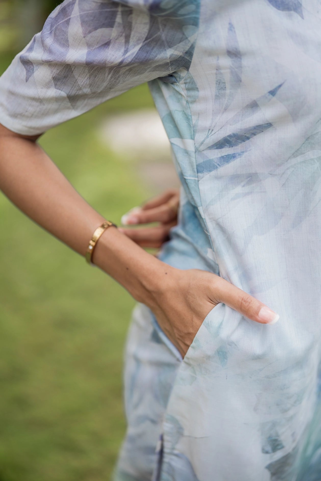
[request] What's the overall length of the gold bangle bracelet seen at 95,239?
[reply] around 5.8 centimetres
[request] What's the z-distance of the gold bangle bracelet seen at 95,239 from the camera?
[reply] around 90.8 centimetres
